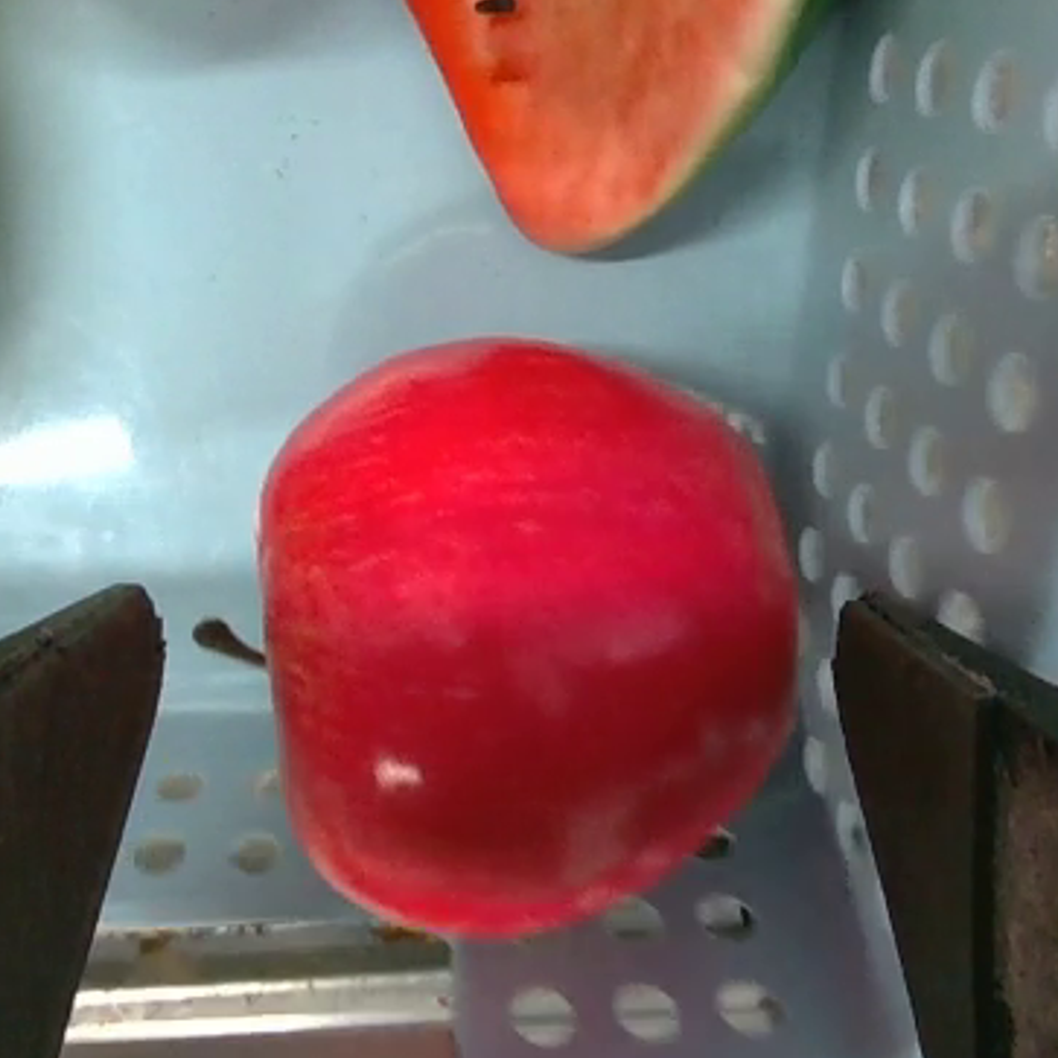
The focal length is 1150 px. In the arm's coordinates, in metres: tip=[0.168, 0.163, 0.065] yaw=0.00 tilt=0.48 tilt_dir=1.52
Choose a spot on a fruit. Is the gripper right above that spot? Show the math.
Fruit: pixel (529, 587)
Where the gripper would land: (517, 604)
Error right in the image ≈ 0.002 m
Error up in the image ≈ 0.010 m
Image right, in the arm's axes = (cos(yaw), sin(yaw)) = (cos(0.00), sin(0.00)) = (1.000, 0.000)
Image up, in the arm's axes = (-sin(yaw), cos(yaw)) = (0.000, 1.000)
Move = error right × image right + error up × image up = 0.002 × (1.000, 0.000) + 0.010 × (0.000, 1.000) = (0.002, 0.010) m
Target = tip + move = (0.168, 0.163) + (0.002, 0.010) = (0.170, 0.173) m
Length of the move = √(0.002² + 0.010²) = 0.010 m
Lined up (within 0.02 m)? 0.010 < 0.02, so yes
